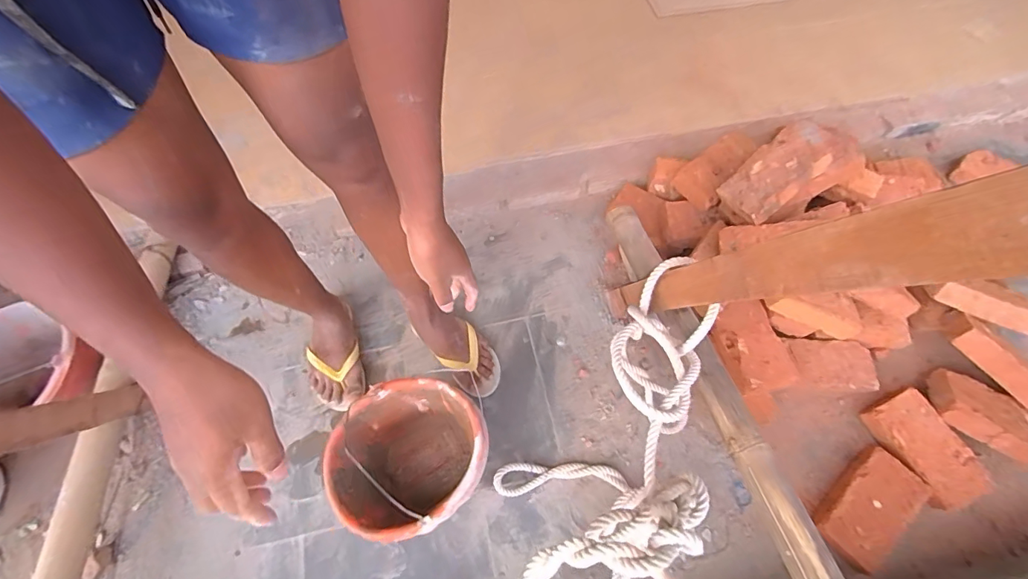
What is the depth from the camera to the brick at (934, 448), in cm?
85.2
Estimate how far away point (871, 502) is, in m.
0.779
